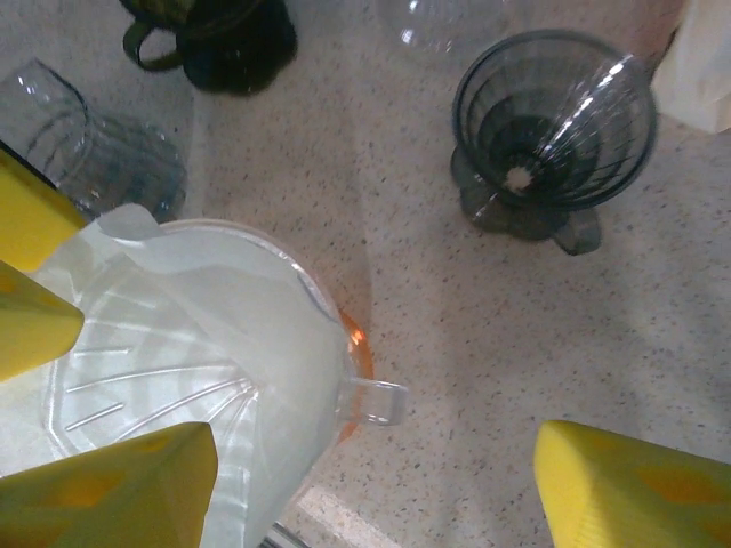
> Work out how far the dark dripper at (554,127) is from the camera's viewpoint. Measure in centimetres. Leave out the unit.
27.9
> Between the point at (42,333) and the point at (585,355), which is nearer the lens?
point at (42,333)
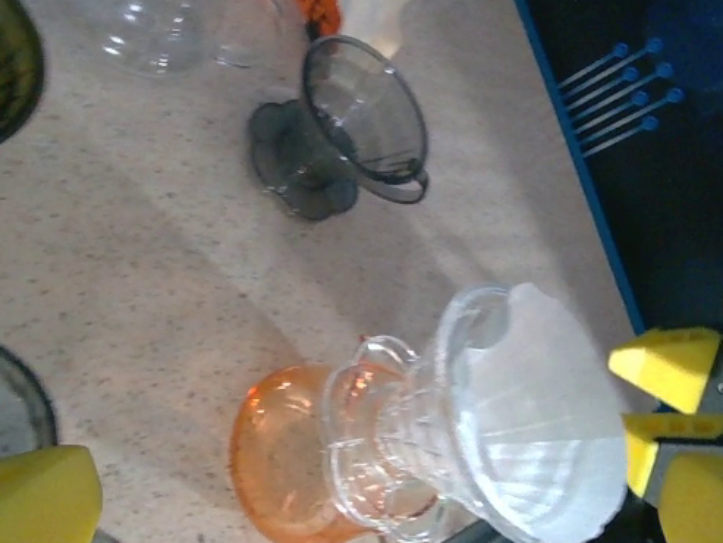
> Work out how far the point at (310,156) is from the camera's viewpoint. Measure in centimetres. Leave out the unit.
36.8
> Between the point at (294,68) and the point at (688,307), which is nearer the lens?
point at (294,68)
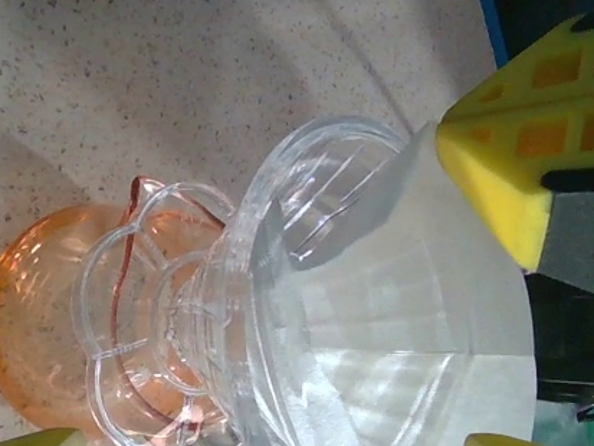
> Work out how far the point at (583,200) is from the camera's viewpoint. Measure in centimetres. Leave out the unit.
11.0
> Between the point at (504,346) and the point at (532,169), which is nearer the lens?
point at (532,169)
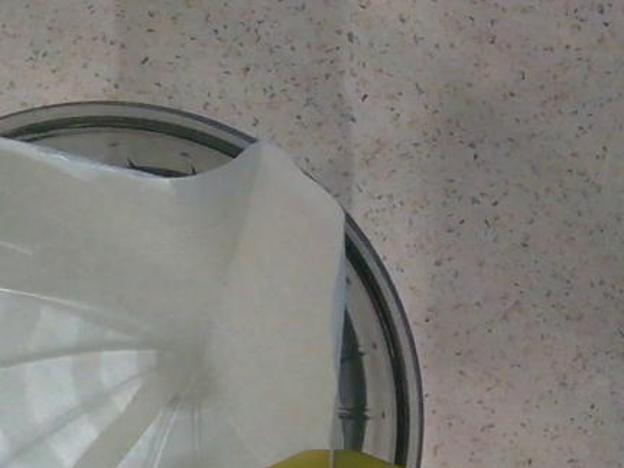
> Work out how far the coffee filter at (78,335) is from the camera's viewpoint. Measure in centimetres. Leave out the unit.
10.3
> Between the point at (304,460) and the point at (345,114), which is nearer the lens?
point at (304,460)
